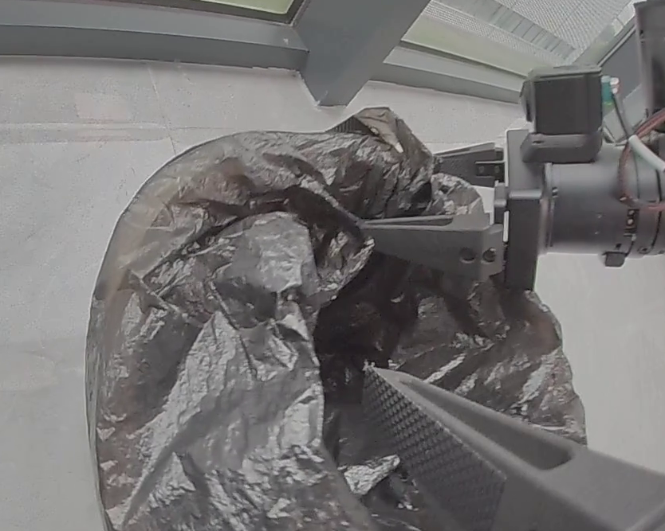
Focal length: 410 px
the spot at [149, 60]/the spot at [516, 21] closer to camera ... the spot at [149, 60]
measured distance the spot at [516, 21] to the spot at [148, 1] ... 0.933m
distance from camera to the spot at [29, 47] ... 0.345m
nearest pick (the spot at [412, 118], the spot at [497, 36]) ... the spot at [412, 118]
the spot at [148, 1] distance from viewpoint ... 0.450m
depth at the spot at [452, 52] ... 0.959m
